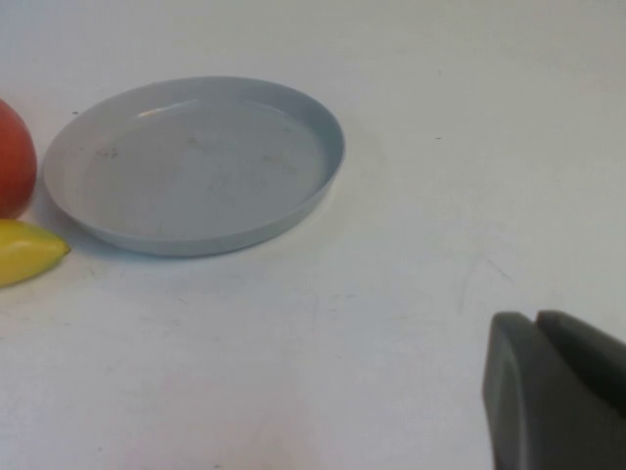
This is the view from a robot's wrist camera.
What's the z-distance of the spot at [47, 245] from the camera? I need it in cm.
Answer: ~30.3 centimeters
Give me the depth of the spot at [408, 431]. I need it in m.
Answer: ~0.244 meters
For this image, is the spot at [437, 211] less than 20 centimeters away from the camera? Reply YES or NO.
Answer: NO
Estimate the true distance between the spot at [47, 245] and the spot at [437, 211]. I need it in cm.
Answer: ~21.6 centimeters
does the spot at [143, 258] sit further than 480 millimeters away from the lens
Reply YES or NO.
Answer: NO
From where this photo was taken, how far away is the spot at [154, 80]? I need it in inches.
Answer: ~18.5 inches
